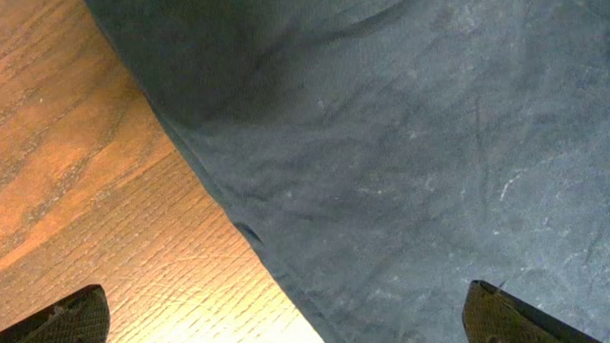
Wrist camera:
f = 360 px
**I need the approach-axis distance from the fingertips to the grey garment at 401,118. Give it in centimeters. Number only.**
13.5

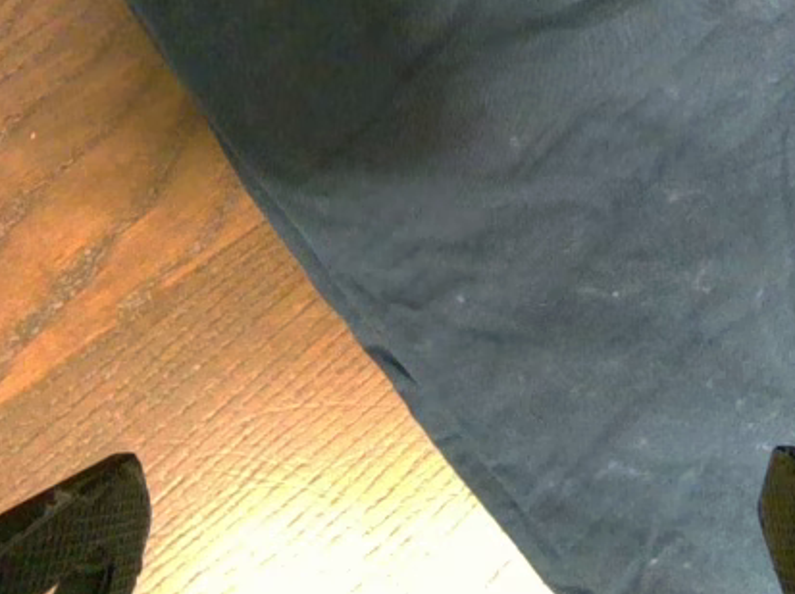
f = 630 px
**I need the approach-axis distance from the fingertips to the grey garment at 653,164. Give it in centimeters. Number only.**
13.5

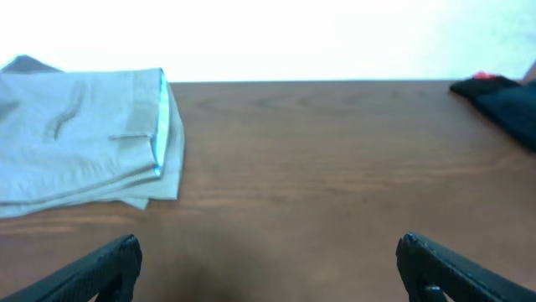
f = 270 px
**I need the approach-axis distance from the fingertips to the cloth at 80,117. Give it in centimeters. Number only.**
26.2

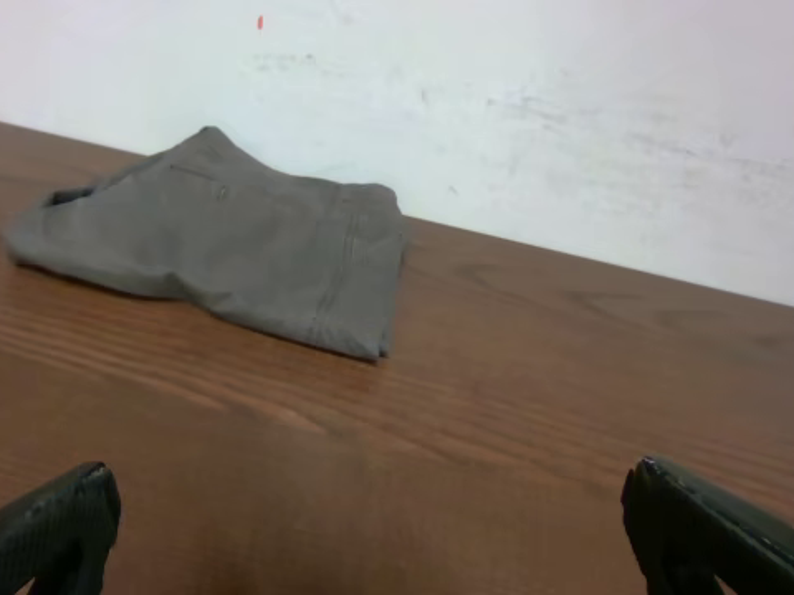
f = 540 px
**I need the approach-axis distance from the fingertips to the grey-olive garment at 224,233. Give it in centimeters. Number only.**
32.3

